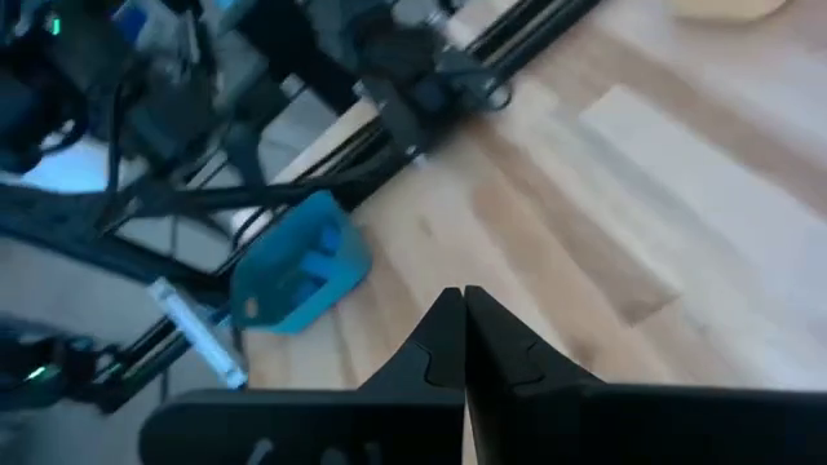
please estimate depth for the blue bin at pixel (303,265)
499 millimeters.
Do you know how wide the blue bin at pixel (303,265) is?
161 millimeters.
